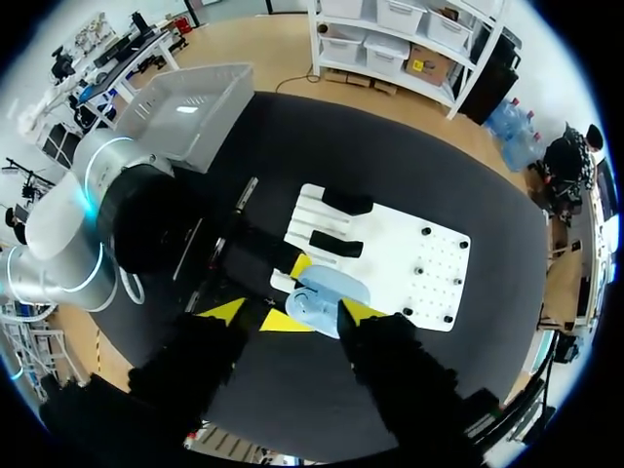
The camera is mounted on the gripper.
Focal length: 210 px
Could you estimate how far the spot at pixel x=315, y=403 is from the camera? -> Around 23.2 cm
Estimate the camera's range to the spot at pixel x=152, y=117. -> Around 40.3 cm
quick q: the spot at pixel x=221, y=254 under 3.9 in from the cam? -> No
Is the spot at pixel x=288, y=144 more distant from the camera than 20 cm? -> Yes
